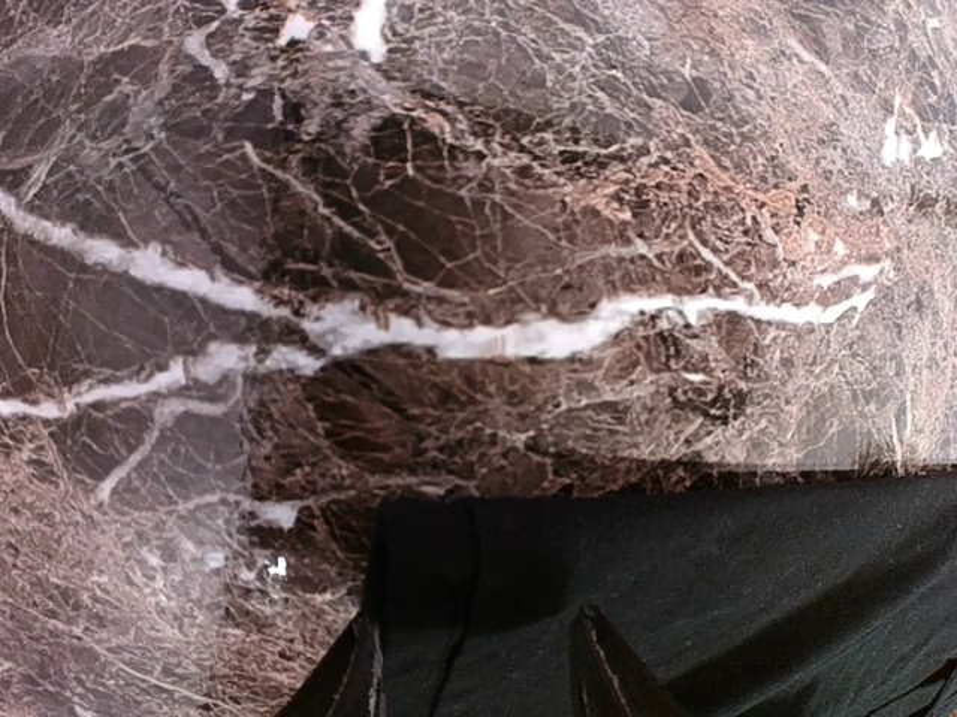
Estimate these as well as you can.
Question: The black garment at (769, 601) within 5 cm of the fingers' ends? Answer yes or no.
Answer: no

